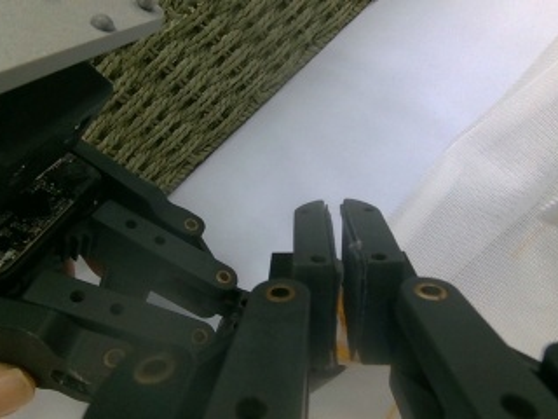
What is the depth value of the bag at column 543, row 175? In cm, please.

14.4

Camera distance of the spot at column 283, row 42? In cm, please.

22.5

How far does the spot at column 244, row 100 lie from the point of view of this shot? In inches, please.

9.1

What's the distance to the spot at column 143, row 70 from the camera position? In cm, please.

19.6

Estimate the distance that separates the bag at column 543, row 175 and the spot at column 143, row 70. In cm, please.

19.0

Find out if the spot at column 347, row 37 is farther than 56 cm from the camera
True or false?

false

